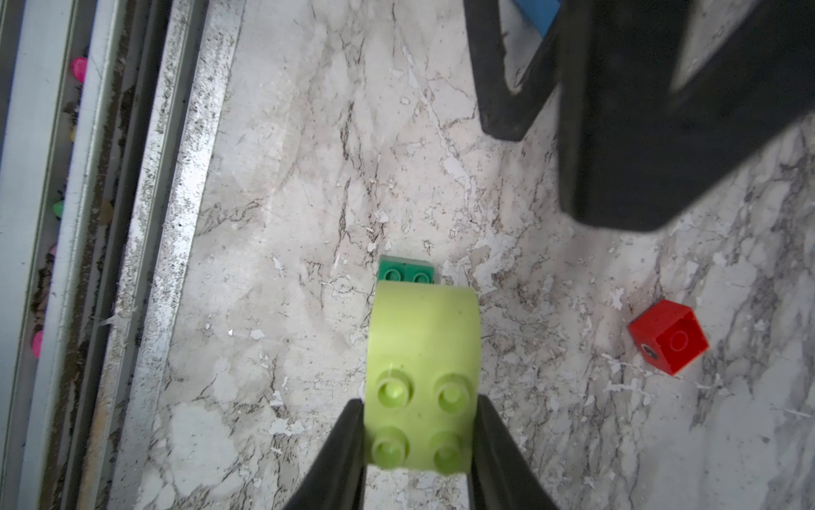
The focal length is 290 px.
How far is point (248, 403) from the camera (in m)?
0.18
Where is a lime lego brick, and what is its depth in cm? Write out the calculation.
Position in the image: (422, 369)
Edges: (366, 372), (477, 382)
Span in pixels = √((477 − 366)² + (382 − 372)²) = 111 px
True span ≈ 3.0 cm
Distance = focal length × true span ÷ span in pixels = 290 × 3.0 ÷ 111 = 7.8 cm
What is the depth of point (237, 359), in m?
0.17
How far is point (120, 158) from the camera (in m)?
0.17
